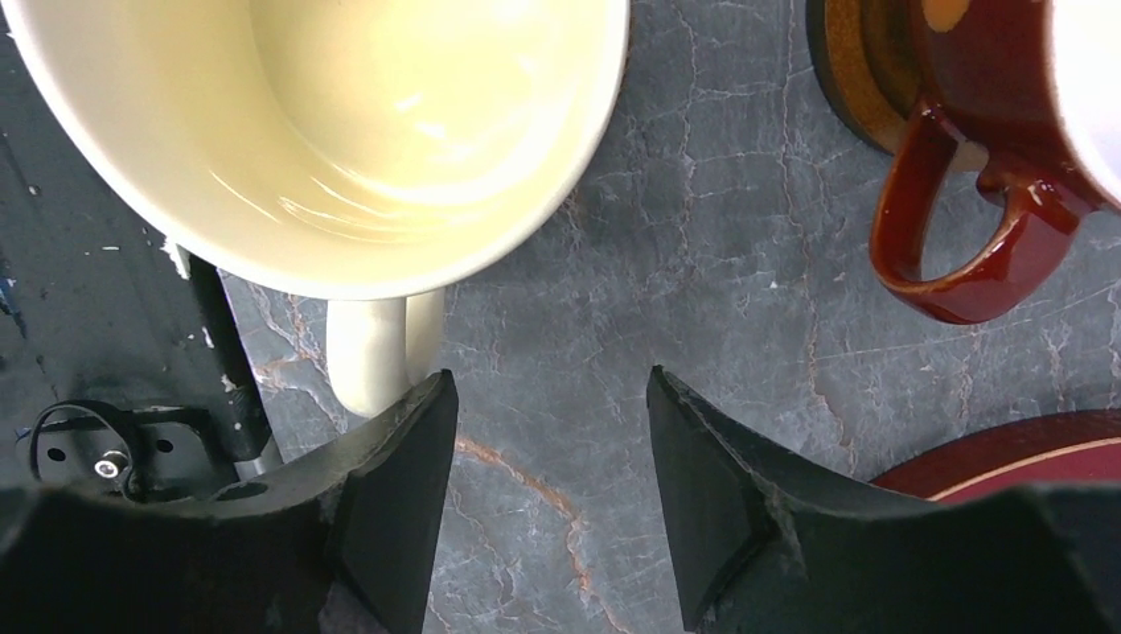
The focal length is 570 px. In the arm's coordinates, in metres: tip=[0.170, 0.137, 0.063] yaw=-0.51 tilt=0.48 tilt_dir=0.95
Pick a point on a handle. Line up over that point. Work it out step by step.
Handle: at (970, 296)
Where the gripper would land: (544, 299)
Gap right in the image ≈ 0.088 m
Gap up in the image ≈ 0.032 m
Image right, in the arm's axes = (cos(yaw), sin(yaw)) = (cos(-0.51), sin(-0.51)) = (0.873, -0.488)
Image up, in the arm's axes = (-sin(yaw), cos(yaw)) = (0.488, 0.873)
Move = gap right × image right + gap up × image up = 0.088 × (0.873, -0.488) + 0.032 × (0.488, 0.873) = (0.092, -0.015) m
Goal = tip + move = (0.170, 0.137) + (0.092, -0.015) = (0.262, 0.122) m
Distance to move = √(0.092² + (-0.015)²) = 0.093 m
Already lined up (within 0.02 m)? 0.093 ≥ 0.02, so no
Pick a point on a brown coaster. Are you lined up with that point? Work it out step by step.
Brown coaster: at (862, 53)
Where the gripper would land: (544, 299)
Gap right in the image ≈ 0.092 m
Gap up in the image ≈ 0.080 m
Image right, in the arm's axes = (cos(yaw), sin(yaw)) = (cos(-0.51), sin(-0.51)) = (0.873, -0.488)
Image up, in the arm's axes = (-sin(yaw), cos(yaw)) = (0.488, 0.873)
Move = gap right × image right + gap up × image up = 0.092 × (0.873, -0.488) + 0.080 × (0.488, 0.873) = (0.119, 0.025) m
Goal = tip + move = (0.170, 0.137) + (0.119, 0.025) = (0.289, 0.162) m
Distance to move = √(0.119² + 0.025²) = 0.122 m
Lined up (within 0.02 m)? 0.122 ≥ 0.02, so no
